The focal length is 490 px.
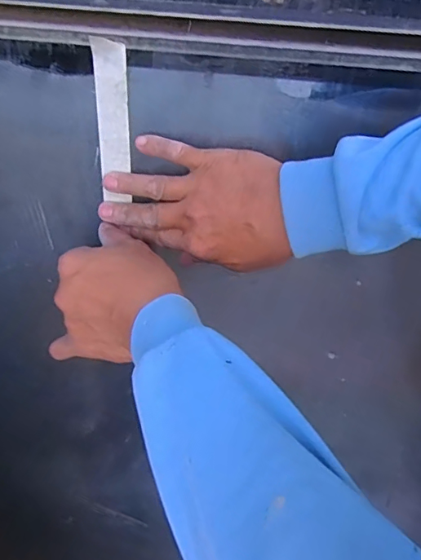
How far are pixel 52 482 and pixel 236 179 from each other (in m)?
0.526

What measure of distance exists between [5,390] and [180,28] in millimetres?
431

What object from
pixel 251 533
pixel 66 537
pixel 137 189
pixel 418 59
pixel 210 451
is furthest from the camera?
pixel 66 537

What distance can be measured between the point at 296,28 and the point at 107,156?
172 millimetres

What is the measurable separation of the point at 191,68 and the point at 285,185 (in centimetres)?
10.9

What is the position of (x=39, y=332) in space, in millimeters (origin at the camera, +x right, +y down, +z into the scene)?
(-178, 54, 510)

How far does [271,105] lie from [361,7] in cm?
8.5

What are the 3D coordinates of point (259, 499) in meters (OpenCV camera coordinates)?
(0.020, 0.090, 0.201)

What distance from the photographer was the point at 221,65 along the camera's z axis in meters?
0.346

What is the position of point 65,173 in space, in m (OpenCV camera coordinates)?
(-0.121, -0.089, 0.409)

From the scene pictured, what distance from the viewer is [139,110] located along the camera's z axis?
0.373 metres

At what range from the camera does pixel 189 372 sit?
0.841 feet

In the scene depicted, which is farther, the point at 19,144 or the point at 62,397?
the point at 62,397

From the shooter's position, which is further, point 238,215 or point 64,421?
point 64,421

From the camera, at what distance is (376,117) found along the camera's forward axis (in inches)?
14.23

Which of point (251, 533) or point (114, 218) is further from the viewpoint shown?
point (114, 218)

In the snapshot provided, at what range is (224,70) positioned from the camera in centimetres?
34.8

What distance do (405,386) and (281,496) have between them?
13.68 inches

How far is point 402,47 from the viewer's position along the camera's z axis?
0.330m

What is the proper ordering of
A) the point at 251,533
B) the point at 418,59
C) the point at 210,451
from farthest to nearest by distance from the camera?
the point at 418,59 > the point at 210,451 > the point at 251,533

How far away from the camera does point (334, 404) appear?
1.708 ft

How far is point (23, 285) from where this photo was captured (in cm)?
47.5

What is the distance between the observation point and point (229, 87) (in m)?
0.357
